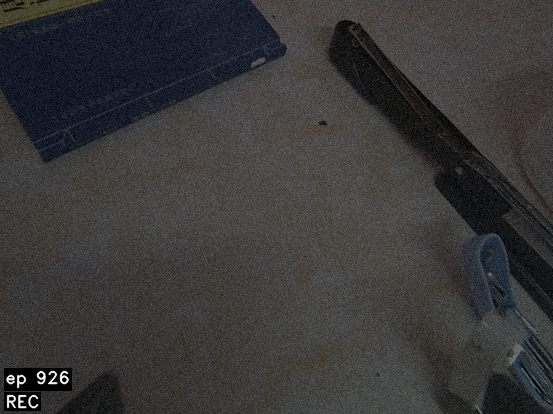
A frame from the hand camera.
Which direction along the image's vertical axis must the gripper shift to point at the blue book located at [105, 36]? Up.
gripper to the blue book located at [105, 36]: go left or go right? Left.
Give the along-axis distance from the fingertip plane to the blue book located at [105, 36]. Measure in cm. About 21 centimetres.
